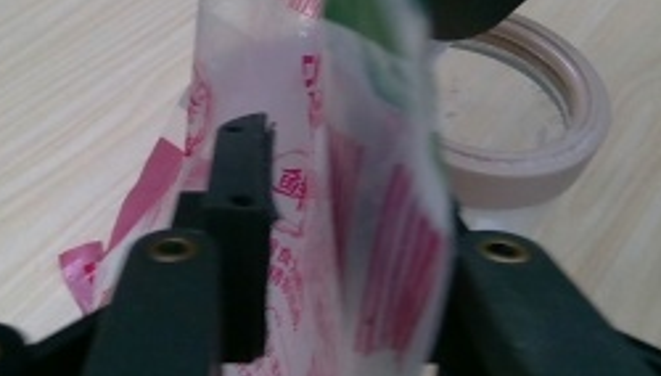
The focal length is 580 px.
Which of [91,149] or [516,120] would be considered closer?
[516,120]

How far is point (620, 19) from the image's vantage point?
0.375 meters

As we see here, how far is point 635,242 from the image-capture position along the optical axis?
0.271 metres

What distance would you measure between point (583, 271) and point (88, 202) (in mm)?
216

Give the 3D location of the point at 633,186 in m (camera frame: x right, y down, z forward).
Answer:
(0.144, -0.001, 0.291)

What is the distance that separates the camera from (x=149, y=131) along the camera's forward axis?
0.896ft

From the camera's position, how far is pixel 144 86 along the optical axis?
0.292m

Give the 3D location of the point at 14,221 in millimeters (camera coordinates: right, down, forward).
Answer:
(-136, 14, 234)

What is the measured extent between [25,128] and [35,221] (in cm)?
5.7

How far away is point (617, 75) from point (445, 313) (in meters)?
0.312

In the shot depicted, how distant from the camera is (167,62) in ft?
0.997

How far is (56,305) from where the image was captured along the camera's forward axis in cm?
21.5

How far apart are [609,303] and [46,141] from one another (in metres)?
0.259

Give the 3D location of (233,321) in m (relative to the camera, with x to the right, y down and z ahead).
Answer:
(-0.014, 0.019, 0.080)

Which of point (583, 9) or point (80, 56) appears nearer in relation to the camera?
point (80, 56)

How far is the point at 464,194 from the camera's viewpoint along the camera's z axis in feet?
0.549

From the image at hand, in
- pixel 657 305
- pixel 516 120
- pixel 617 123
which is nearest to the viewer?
pixel 516 120

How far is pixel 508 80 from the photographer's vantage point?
205mm

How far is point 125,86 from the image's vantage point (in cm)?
29.0

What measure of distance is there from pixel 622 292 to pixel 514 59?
0.116 meters

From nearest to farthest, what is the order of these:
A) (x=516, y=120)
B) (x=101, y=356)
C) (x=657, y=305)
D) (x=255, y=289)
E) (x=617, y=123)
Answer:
(x=101, y=356) < (x=255, y=289) < (x=516, y=120) < (x=657, y=305) < (x=617, y=123)

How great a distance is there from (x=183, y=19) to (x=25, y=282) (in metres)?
0.178

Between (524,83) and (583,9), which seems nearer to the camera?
(524,83)
